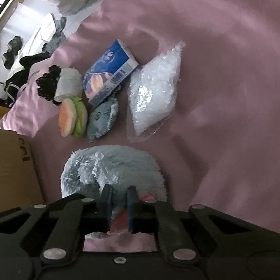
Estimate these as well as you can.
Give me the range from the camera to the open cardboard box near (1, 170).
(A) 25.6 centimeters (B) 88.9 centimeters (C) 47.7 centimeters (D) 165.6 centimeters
(A) 25.6 centimeters

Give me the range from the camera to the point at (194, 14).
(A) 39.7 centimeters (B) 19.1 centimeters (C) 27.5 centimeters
(B) 19.1 centimeters

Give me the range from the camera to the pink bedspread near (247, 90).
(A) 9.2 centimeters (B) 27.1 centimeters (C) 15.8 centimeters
(C) 15.8 centimeters

